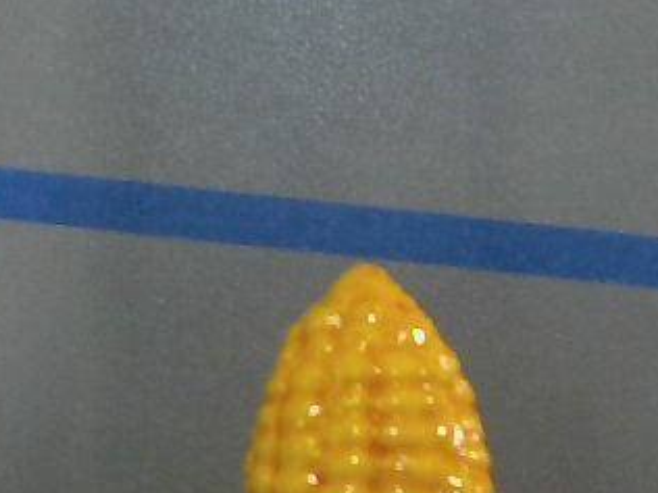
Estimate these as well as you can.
- the spot at (377, 458) camera depth: 13.6 centimeters.
- straight-line distance the spot at (259, 369) to the spot at (377, 458): 4.2 centimeters.
- the spot at (277, 281) to the spot at (159, 82) dist: 4.5 centimeters.
